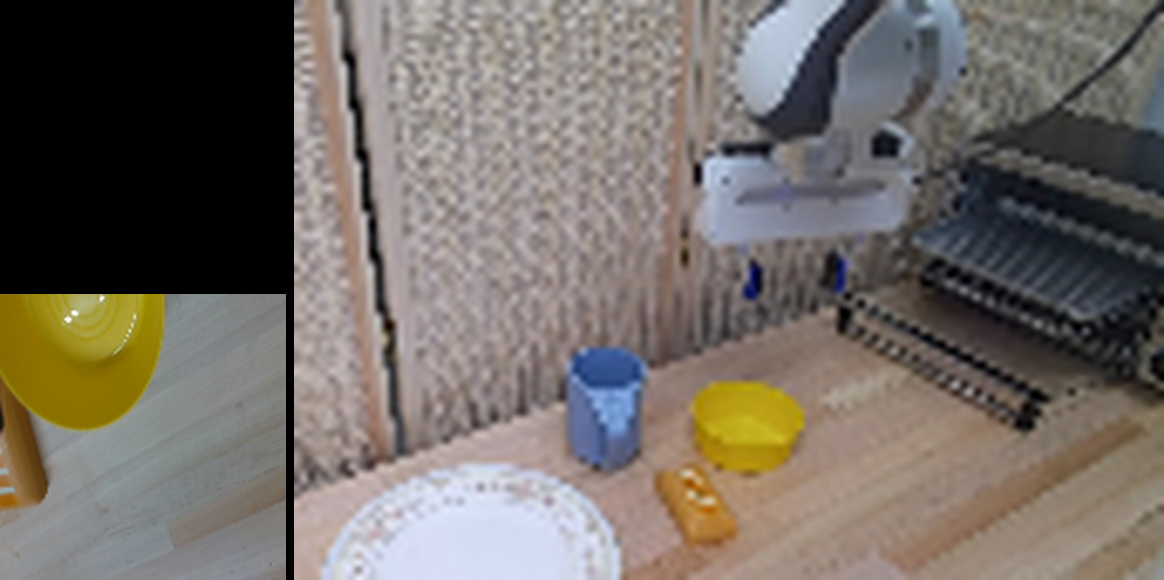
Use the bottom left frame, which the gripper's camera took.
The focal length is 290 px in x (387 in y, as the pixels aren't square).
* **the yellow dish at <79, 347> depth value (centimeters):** 23.5
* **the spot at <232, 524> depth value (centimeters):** 30.7
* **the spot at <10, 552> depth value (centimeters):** 32.6
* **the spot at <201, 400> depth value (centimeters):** 25.6
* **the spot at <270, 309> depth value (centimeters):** 22.5
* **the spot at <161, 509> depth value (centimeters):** 30.2
